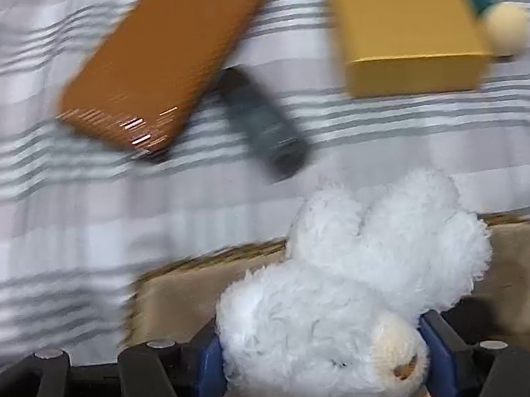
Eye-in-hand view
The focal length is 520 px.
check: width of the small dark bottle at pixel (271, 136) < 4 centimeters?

Yes

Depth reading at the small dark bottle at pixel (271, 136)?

About 25.4 centimeters

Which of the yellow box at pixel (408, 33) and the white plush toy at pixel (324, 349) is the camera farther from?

The yellow box

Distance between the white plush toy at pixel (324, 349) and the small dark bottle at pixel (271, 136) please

About 15.6 centimeters

